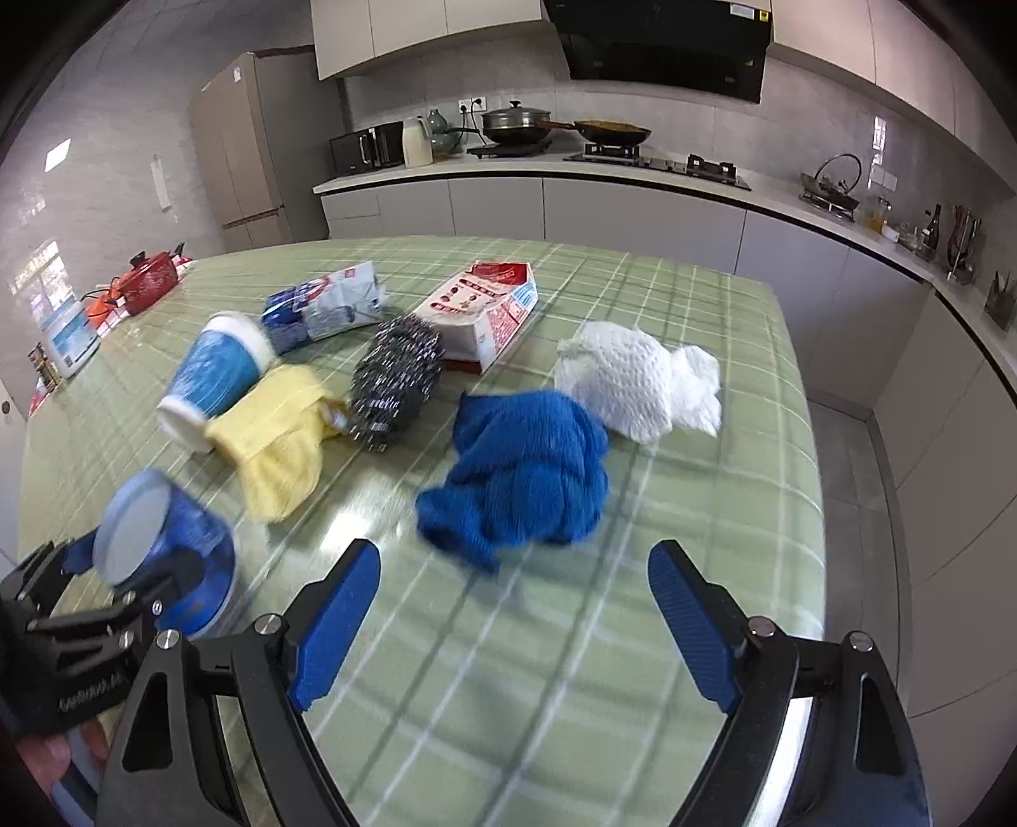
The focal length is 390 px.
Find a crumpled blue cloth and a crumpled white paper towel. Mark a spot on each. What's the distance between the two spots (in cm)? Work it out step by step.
Crumpled blue cloth: at (522, 471), depth: about 14.0 cm
Crumpled white paper towel: at (636, 379), depth: about 16.6 cm
Gap in the image plane: about 6.4 cm
Depth gap = 16.6 - 14.0 = 2.6 cm
Straight-line distance = sqrt(gap in the image plane^2 + depth gap^2) = sqrt(6.4^2 + 2.6^2) = 6.9 cm
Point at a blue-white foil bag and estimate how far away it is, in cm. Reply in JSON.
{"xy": [325, 312], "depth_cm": 26.7}
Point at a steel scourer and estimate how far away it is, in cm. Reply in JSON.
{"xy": [398, 379], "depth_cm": 19.2}
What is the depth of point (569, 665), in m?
0.124
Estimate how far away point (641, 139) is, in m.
1.184
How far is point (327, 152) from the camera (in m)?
1.630
